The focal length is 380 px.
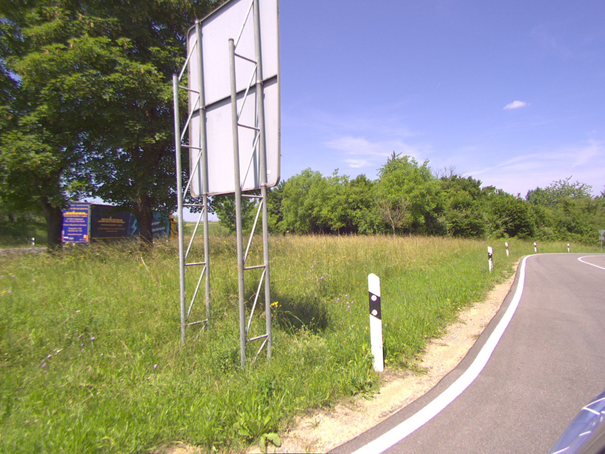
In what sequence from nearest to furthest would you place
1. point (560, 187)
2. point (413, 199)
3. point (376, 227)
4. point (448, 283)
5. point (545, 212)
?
point (448, 283) → point (413, 199) → point (376, 227) → point (545, 212) → point (560, 187)

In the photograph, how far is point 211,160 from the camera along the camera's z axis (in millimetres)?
5434

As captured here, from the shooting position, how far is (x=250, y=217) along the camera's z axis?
155 ft

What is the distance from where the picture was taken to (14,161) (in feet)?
33.6

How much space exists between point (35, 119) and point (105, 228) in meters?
21.2

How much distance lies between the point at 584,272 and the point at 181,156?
52.8 ft

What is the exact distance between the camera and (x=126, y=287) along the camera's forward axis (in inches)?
254

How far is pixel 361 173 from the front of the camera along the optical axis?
49058 mm

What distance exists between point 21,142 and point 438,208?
1601 inches

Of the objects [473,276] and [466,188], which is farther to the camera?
[466,188]

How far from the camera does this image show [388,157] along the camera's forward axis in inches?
1806

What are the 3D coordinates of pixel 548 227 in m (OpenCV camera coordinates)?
(33.14, 0.00, 51.34)

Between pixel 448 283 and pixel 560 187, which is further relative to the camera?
pixel 560 187

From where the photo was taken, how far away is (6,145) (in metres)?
10.2

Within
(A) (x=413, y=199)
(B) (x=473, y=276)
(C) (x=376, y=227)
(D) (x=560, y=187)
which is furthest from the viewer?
(D) (x=560, y=187)

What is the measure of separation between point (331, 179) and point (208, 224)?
137 feet

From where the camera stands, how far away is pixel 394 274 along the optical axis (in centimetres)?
1168

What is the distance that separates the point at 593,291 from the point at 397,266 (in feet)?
16.6

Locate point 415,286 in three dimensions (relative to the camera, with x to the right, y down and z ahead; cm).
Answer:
(317, 159, 1065)

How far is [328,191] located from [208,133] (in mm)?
42561

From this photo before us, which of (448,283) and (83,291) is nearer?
(83,291)

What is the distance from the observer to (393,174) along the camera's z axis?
3943cm

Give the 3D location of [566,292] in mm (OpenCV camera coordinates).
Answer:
(6637, 1572, 9624)
